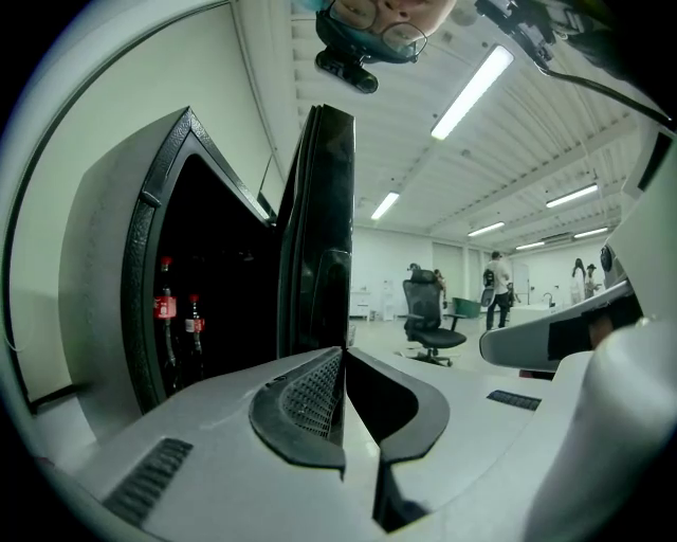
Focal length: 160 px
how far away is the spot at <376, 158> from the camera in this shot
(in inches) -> 91.8
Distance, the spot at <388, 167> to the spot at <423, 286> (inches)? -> 85.7
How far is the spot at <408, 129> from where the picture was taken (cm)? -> 168.2
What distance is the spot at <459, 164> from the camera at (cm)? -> 215.1
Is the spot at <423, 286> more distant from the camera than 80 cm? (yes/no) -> yes
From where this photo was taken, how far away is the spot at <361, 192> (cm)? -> 336.4
